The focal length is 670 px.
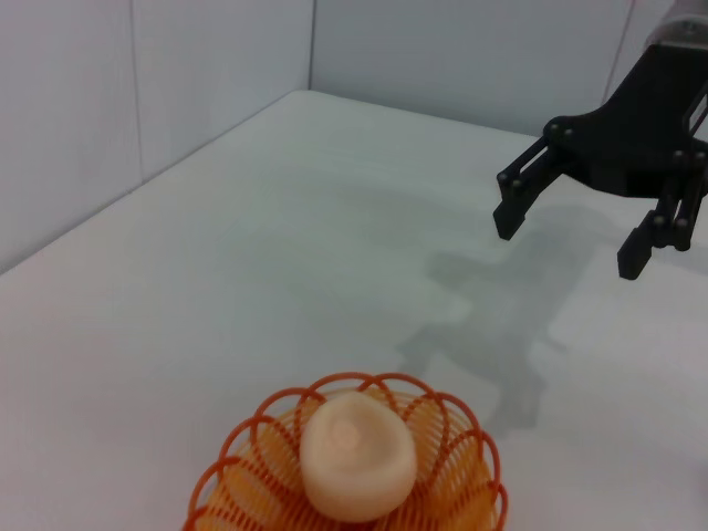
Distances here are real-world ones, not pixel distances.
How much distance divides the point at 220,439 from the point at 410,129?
558mm

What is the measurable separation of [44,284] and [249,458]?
0.252m

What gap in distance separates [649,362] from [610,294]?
0.286 feet

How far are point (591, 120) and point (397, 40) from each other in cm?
56.0

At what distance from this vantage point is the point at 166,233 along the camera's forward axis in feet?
1.857

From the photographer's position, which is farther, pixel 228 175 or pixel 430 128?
pixel 430 128

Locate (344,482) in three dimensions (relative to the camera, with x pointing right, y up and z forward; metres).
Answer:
(-0.001, -0.097, 0.307)

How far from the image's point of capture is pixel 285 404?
1.360ft

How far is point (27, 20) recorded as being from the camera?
0.455 m

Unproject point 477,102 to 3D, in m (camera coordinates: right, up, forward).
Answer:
(0.173, 0.220, 0.894)

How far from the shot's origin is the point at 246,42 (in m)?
0.748

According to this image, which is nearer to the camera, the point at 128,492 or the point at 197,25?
the point at 128,492

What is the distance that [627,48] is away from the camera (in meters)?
0.813

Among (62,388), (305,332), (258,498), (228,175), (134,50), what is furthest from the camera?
(228,175)

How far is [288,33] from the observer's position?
0.844 m

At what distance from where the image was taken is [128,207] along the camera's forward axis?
59.7 centimetres

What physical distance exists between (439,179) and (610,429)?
364mm

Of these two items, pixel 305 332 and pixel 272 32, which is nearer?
pixel 305 332

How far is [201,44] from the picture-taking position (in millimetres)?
666

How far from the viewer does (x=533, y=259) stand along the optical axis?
0.604 metres

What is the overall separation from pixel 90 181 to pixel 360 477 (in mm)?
374

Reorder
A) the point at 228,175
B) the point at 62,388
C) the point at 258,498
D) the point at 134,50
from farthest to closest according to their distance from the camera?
1. the point at 228,175
2. the point at 134,50
3. the point at 62,388
4. the point at 258,498

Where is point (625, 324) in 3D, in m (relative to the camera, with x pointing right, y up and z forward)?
(0.218, -0.044, 0.532)
